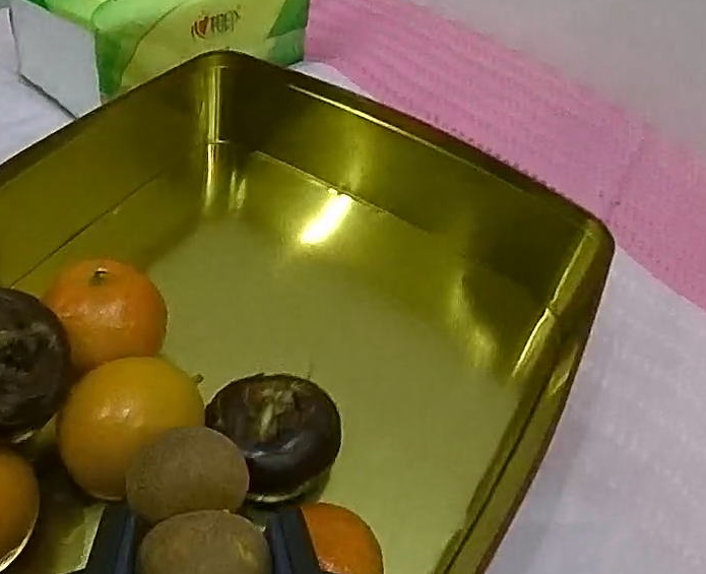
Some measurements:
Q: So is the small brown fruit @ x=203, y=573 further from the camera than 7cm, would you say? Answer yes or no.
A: Yes
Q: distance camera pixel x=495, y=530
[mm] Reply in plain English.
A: The camera sees pixel x=495, y=530 at a depth of 126mm.
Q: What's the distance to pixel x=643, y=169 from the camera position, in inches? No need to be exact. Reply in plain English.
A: Along the camera's viewing axis, pixel x=643, y=169 is 13in out.
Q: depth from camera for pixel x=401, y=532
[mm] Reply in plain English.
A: The z-distance from the camera to pixel x=401, y=532 is 170mm.
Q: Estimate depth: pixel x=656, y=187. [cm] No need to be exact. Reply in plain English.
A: From the viewpoint of this photo, pixel x=656, y=187 is 33cm away.
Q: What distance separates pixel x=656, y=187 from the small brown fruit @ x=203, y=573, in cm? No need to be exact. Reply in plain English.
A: Pixel x=656, y=187 and the small brown fruit @ x=203, y=573 are 33cm apart.
